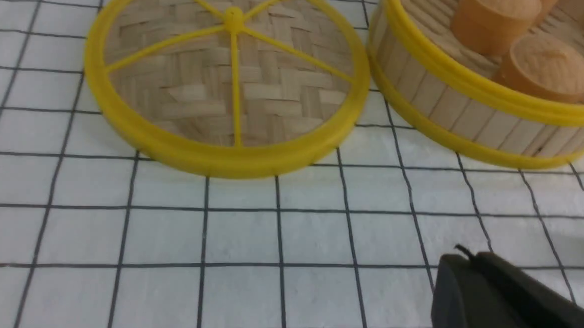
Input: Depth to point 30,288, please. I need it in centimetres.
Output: ~25.2 cm
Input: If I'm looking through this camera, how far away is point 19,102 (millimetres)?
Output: ~324 mm
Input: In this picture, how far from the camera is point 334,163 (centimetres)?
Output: ~33.1 cm
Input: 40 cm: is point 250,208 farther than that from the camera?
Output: no
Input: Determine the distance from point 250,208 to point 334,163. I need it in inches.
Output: ~2.9 in
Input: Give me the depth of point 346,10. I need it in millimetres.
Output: ~436 mm
